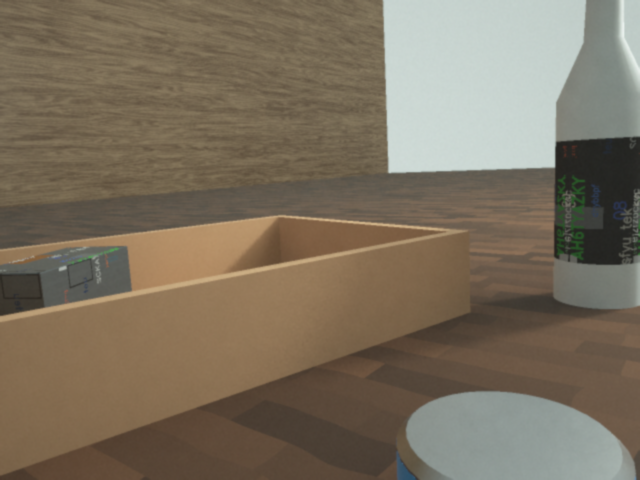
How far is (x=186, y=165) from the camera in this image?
3487mm

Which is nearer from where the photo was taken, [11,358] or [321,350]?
[11,358]

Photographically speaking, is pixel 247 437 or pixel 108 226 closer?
pixel 247 437

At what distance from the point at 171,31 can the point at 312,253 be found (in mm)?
3161

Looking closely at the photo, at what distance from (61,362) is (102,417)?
3.9 centimetres

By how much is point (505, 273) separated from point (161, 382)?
453 mm

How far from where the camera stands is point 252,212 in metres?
1.633

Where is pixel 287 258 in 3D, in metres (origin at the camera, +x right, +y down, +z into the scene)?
(-0.042, 0.024, 0.684)

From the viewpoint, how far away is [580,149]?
462 mm

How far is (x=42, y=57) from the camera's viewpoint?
2.740m

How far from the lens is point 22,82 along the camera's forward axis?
2.670m

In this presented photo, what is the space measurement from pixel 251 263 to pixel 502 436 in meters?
0.494

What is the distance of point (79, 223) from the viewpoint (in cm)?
156.5

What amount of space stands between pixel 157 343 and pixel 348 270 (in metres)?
0.146

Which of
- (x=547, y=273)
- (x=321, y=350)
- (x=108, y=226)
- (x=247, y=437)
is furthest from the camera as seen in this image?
(x=108, y=226)

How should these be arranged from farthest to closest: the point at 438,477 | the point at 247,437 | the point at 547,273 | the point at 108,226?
the point at 108,226 > the point at 547,273 > the point at 247,437 > the point at 438,477

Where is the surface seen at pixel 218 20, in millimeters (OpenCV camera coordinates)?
(-701, -1516, 3637)

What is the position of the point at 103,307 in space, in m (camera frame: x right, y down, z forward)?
(-0.115, 0.036, 0.279)

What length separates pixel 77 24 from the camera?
2.874 meters

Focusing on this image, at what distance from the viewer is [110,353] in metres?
0.283

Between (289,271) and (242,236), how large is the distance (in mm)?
315

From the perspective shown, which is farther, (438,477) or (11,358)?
(11,358)

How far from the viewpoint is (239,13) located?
3.784 metres
